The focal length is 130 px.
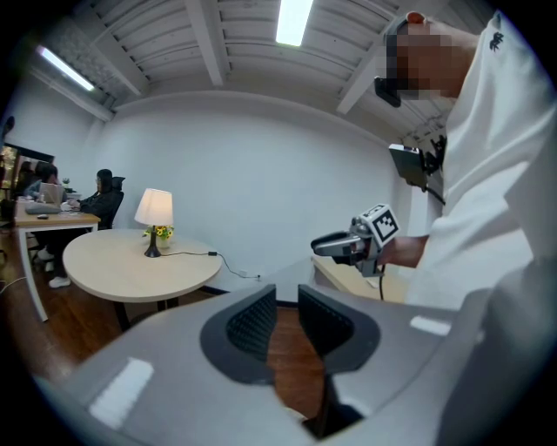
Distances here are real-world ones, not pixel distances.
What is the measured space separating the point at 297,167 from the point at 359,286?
4.127 ft

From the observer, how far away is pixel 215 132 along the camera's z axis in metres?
1.265

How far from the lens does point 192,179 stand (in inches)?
50.79

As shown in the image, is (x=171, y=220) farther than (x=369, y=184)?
No

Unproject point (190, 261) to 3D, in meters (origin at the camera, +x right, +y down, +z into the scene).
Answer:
(-0.523, 0.235, 0.663)

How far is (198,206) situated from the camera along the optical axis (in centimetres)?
132.1

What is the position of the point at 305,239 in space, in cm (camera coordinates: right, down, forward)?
(29.4, 20.7, 144.6)

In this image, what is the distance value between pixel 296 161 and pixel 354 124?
994 mm

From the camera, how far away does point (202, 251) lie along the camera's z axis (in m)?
0.874

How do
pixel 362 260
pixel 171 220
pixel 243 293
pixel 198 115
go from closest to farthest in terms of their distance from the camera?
pixel 243 293 < pixel 362 260 < pixel 171 220 < pixel 198 115

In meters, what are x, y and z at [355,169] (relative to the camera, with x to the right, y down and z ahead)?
(0.940, -0.648, 1.434)

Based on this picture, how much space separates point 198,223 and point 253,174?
816 mm

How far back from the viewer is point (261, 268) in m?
1.428

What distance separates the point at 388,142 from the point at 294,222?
181.1 cm

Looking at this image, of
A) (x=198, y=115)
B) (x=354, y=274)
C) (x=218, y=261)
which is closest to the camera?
(x=218, y=261)

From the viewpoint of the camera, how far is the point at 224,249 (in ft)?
4.521

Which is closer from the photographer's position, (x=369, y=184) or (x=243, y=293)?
(x=243, y=293)

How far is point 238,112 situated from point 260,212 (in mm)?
1245

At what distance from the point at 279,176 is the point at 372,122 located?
5.154 feet

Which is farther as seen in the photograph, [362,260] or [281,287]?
[281,287]

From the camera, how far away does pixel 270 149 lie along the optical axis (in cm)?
133.7

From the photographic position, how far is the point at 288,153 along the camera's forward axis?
1.356 meters

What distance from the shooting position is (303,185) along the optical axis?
1.397 m
